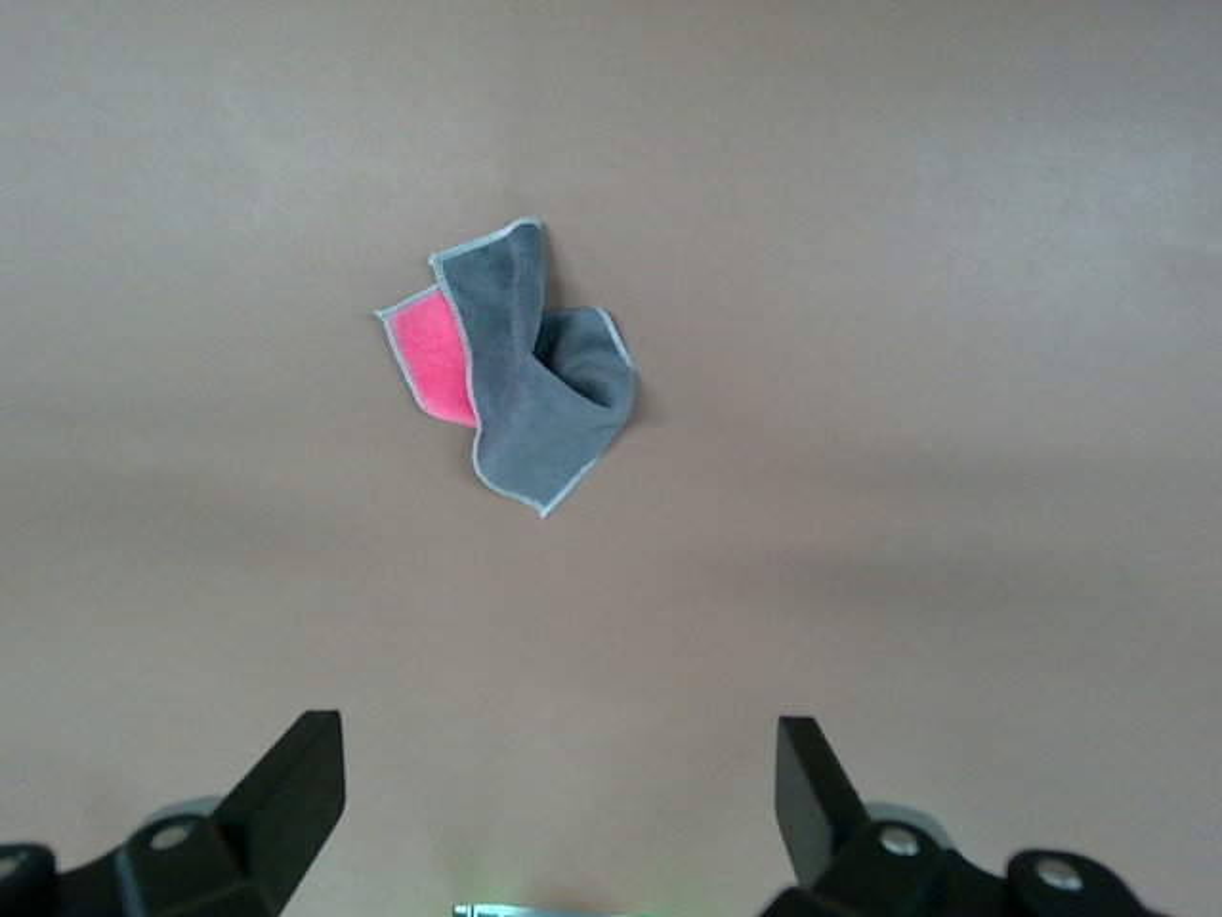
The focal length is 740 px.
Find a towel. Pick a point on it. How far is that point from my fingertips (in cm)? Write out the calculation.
Where the fingertips would meet: at (567, 730), depth: about 16.4 cm
Towel: at (541, 381), depth: about 53.5 cm
Forward = object depth - fingertip depth = 53.5 - 16.4 = 37.1 cm
Right of the fingertips: about -4.3 cm
Down from the fingertips: about -11.8 cm
Distance = sqrt(forward^2 + right^2 + down^2) = sqrt(37.1^2 + (-4.3)^2 + (-11.8)^2) = 39.2 cm
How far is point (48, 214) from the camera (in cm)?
53.8
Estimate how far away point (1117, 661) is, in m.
0.612
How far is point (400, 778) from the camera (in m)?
0.649
